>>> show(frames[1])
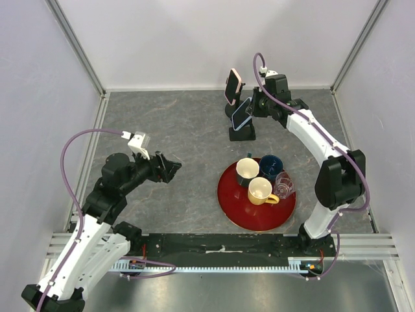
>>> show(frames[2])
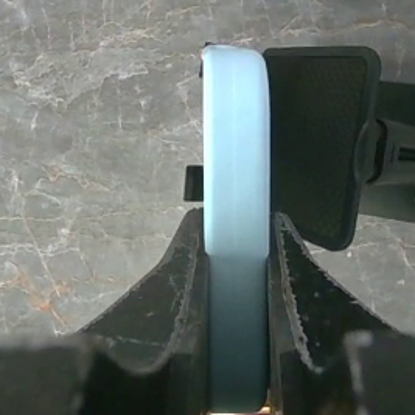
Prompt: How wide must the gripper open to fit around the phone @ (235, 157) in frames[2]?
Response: 0.5 inches

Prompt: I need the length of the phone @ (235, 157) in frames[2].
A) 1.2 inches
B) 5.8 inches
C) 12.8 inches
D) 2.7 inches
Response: D) 2.7 inches

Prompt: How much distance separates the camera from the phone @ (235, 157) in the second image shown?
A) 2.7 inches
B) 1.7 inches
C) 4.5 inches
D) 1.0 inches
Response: C) 4.5 inches

